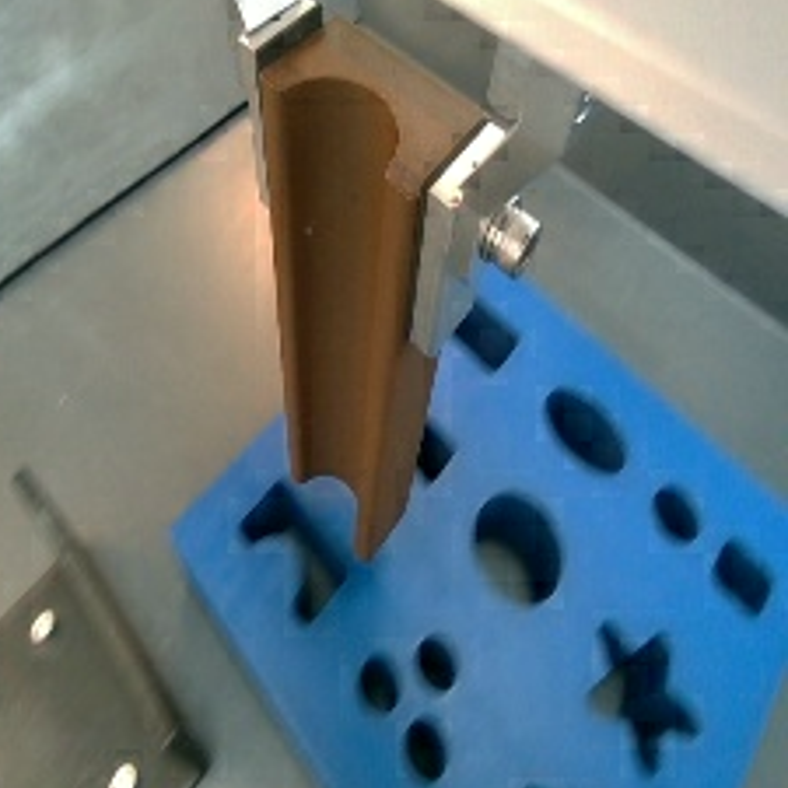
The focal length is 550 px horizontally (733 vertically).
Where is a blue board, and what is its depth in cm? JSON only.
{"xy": [579, 597], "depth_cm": 24.8}
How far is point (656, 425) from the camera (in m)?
0.287
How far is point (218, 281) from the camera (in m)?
0.395
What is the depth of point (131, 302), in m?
0.386
